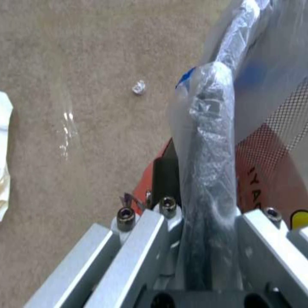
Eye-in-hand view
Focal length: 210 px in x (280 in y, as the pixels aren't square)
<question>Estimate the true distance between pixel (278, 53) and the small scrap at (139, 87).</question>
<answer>42.1 centimeters</answer>
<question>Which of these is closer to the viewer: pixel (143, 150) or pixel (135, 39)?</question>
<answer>pixel (143, 150)</answer>
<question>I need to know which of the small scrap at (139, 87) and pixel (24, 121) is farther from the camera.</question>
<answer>the small scrap at (139, 87)</answer>
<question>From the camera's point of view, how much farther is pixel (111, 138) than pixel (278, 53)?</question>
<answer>34.3 centimeters</answer>
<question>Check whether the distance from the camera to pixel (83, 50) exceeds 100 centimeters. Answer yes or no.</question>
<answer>no</answer>
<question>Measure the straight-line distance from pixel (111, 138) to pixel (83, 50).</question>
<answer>21.7 centimeters</answer>
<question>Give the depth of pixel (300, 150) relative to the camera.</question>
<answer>19.1 centimeters</answer>
